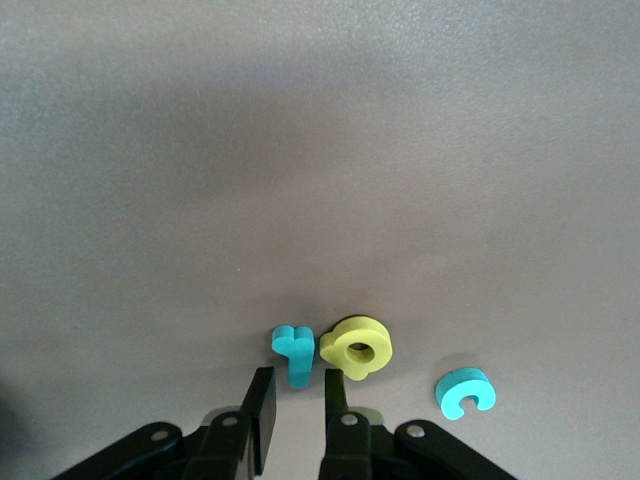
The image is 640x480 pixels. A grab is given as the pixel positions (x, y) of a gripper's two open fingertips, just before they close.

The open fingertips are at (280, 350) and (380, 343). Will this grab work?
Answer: No

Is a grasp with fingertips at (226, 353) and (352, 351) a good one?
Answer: No

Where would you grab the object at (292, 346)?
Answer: [[247, 350], [411, 342]]

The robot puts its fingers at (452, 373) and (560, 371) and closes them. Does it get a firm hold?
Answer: No

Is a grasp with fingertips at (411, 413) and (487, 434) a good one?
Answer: No

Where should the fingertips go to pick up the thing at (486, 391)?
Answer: [[455, 355], [467, 418]]

